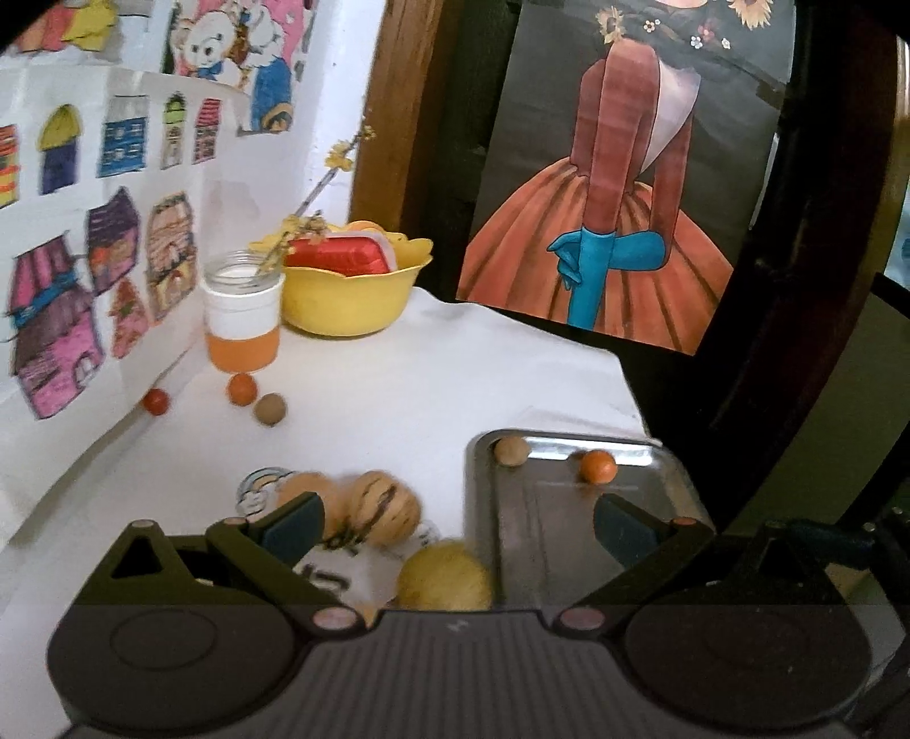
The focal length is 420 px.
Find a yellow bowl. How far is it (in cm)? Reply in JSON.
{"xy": [347, 296], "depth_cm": 41.9}
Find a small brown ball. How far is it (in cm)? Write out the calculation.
Location: (511, 452)
Edge pixels: (493, 451), (530, 451)
Size in pixels = 530 − 493 = 37 px
True size ≈ 3.2 cm
Depth = focal length × true size ÷ size in pixels = 420 × 3.2 ÷ 37 = 36.3 cm
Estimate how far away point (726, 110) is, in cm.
59.1
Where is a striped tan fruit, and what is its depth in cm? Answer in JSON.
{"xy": [385, 507], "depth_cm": 24.9}
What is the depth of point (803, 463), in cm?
62.5
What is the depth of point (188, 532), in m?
0.236
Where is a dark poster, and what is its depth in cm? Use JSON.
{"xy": [598, 228], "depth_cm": 76.8}
